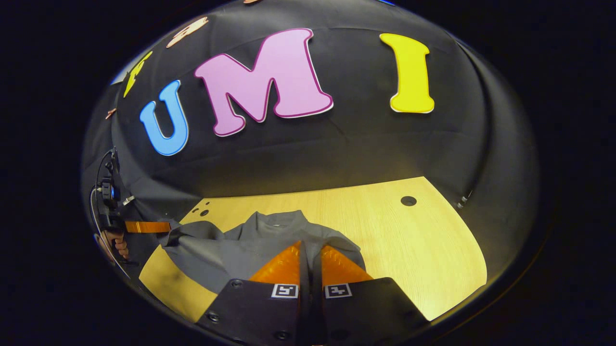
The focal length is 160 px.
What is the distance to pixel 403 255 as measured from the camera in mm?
272

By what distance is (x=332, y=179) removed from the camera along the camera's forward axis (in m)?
0.541

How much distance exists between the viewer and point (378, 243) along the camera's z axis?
0.335m

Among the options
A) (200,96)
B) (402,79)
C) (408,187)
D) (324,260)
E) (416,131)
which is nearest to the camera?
(324,260)

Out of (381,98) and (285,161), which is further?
(285,161)

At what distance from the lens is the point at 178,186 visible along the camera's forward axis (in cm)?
55.4

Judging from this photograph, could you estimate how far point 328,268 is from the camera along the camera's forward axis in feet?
0.290

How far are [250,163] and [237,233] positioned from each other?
0.918ft

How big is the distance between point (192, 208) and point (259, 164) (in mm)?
583

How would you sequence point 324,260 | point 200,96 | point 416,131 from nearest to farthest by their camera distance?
point 324,260 → point 200,96 → point 416,131

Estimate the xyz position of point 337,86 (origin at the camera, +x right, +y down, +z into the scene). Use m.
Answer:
(0.071, -0.252, 0.311)

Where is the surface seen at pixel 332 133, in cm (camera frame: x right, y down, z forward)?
(6.7, -13.9, 41.2)

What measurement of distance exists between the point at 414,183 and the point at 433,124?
0.917ft

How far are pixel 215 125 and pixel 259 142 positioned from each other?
0.158 metres

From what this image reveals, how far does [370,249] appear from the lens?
0.325 m

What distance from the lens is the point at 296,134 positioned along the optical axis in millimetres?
416

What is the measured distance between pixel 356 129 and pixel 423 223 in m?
0.372

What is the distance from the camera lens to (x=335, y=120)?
383 millimetres

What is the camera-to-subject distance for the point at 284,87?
1.018 feet

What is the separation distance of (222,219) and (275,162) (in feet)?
1.221

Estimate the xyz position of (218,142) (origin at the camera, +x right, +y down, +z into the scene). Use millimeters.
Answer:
(-292, -125, 427)

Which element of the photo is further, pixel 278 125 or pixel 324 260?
pixel 278 125

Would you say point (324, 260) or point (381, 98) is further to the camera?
point (381, 98)
